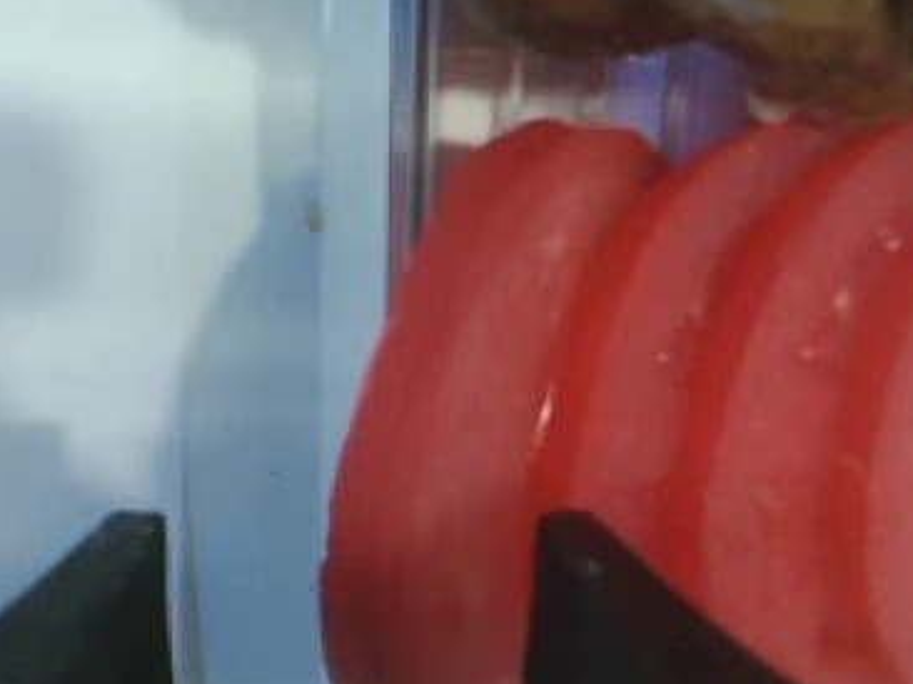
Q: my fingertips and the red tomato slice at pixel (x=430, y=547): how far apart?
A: Around 1.3 cm, I'd say.
